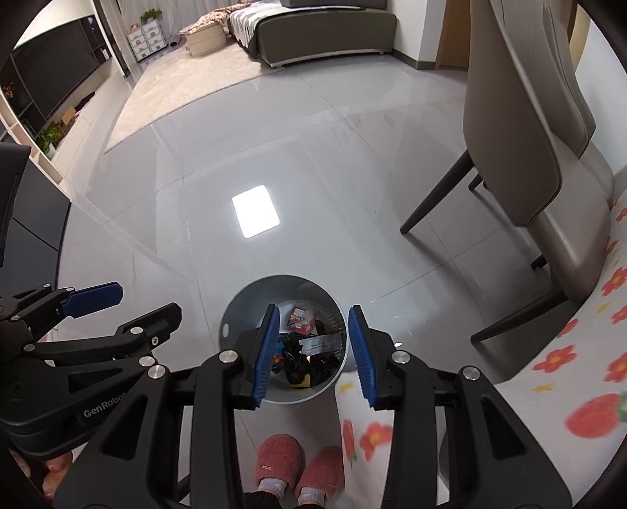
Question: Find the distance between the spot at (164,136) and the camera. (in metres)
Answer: 1.071 metres

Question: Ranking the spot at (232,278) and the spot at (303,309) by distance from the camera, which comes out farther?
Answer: the spot at (232,278)

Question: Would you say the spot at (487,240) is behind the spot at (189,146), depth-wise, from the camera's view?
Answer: no

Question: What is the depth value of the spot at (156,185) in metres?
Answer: 0.899 metres

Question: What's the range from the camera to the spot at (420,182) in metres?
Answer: 0.815 metres

